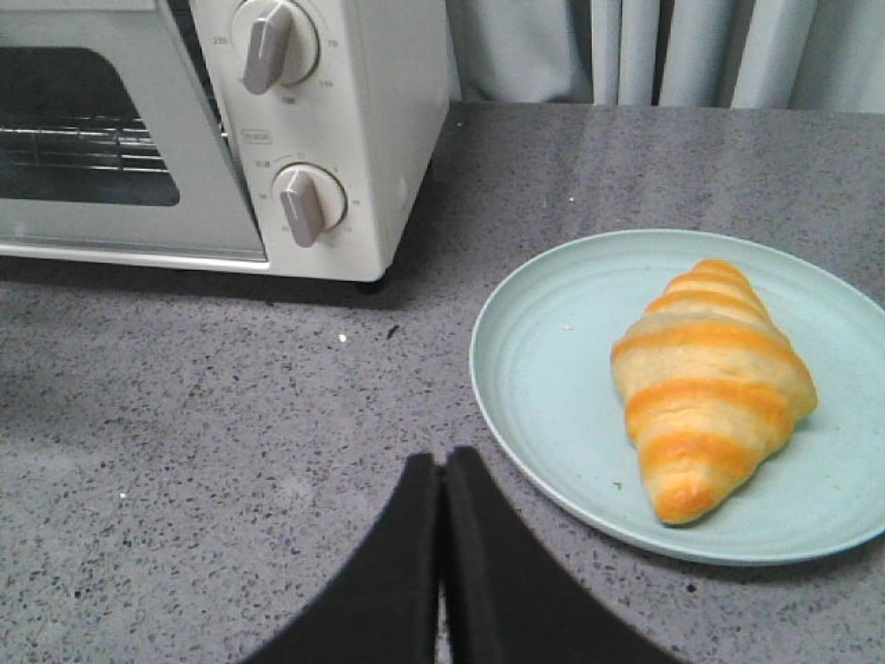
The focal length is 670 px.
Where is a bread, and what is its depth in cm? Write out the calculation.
Pixel: (714, 383)
Endpoints: (644, 312), (753, 473)
Apparent span = √((753 − 644)² + (473 − 312)²) = 194 px
True span ≈ 8.3 cm
Distance = focal length × true span ÷ apparent span = 670 × 8.3 ÷ 194 = 28.7 cm
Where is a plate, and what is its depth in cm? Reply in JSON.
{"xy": [548, 328], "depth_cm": 35.9}
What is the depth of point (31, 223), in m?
0.38
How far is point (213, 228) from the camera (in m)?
0.36
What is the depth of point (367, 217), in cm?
33.3
